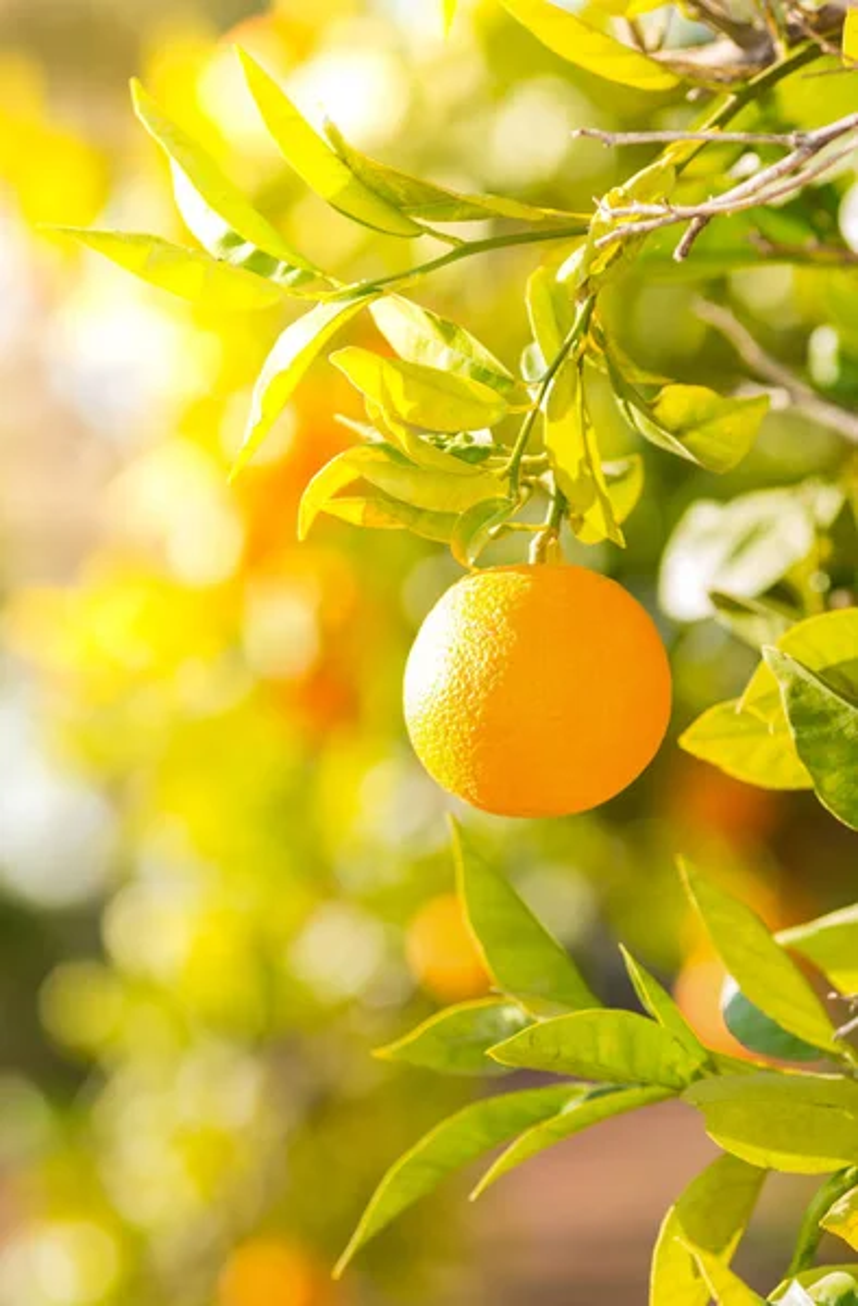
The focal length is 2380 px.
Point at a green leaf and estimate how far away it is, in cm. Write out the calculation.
Position in the image: (569, 416)
Opposite edges: (538, 268), (595, 543)
Apparent span = √((595 − 538)² + (543 − 268)²) = 281 px
True span ≈ 8.0 cm
Depth = focal length × true span ÷ apparent span = 2380 × 8.0 ÷ 281 = 67.8 cm
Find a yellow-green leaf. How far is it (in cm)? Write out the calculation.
Position in the image: (440, 194)
Opposite edges: (327, 138), (582, 233)
Apparent span = √((582 − 327)² + (233 − 138)²) = 272 px
True span ≈ 7.7 cm
Depth = focal length × true span ÷ apparent span = 2380 × 7.7 ÷ 272 = 67.4 cm
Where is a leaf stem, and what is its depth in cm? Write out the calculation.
Position in the image: (458, 257)
Opposite edges: (314, 297), (589, 220)
Apparent span = √((589 − 314)² + (297 − 220)²) = 286 px
True span ≈ 7.9 cm
Depth = focal length × true span ÷ apparent span = 2380 × 7.9 ÷ 286 = 65.7 cm
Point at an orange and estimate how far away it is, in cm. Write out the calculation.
Position in the image: (536, 691)
Opposite edges: (406, 710), (669, 671)
Apparent span = √((669 − 406)² + (710 − 671)²) = 266 px
True span ≈ 7.3 cm
Depth = focal length × true span ÷ apparent span = 2380 × 7.3 ÷ 266 = 65.3 cm
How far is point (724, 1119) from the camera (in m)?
0.661
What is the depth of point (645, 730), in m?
0.661
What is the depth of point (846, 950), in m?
0.756
